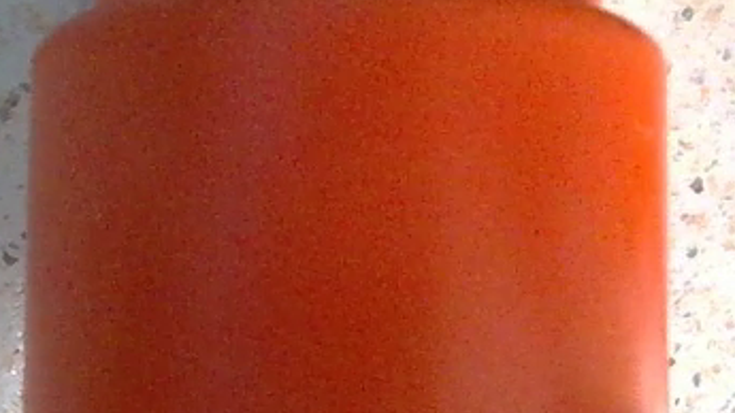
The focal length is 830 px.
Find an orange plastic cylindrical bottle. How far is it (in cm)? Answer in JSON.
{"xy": [348, 388], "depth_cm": 5.2}
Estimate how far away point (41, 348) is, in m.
0.06
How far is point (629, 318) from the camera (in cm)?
5.9
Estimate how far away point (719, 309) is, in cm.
17.6
